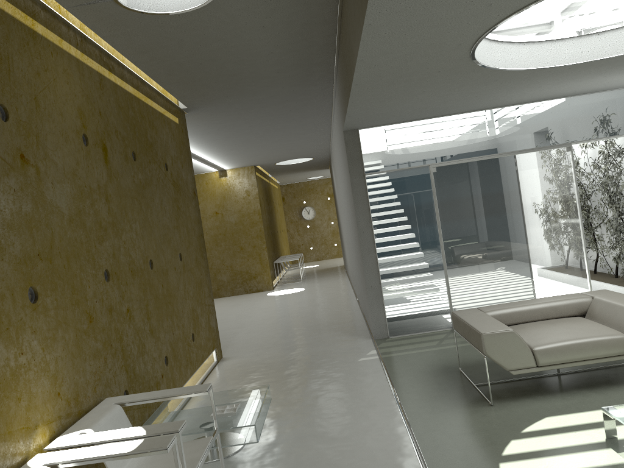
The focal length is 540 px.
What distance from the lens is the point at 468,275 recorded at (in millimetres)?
6852

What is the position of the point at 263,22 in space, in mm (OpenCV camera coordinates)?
(-399, -1743, 4447)

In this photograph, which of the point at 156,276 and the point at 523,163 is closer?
the point at 156,276

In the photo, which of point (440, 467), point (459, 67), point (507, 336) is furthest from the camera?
point (459, 67)

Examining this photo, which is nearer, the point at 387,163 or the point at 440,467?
the point at 440,467

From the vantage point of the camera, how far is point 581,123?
6807 mm

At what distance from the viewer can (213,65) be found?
212 inches

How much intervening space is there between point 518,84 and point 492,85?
1.25 ft

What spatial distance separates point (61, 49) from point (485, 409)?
4055 mm

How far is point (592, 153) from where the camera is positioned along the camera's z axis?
8.46 meters

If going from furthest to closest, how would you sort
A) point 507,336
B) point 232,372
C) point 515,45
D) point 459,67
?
point 232,372 > point 515,45 > point 459,67 > point 507,336

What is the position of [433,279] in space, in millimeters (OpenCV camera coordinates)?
(1554, 580, 6906)

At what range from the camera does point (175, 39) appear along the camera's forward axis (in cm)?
453

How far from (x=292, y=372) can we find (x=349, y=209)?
3.12 meters

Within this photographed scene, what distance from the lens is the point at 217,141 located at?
975cm

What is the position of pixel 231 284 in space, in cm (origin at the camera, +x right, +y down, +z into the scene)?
(-212, 133, 1417)

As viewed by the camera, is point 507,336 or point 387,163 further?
point 387,163

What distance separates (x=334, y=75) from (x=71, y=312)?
425 cm

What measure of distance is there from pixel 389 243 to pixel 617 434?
12.5ft

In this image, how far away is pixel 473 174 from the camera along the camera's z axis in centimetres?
682

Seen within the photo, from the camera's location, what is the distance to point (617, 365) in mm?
4650

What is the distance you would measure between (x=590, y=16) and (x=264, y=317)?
7.22m

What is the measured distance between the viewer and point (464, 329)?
471 cm
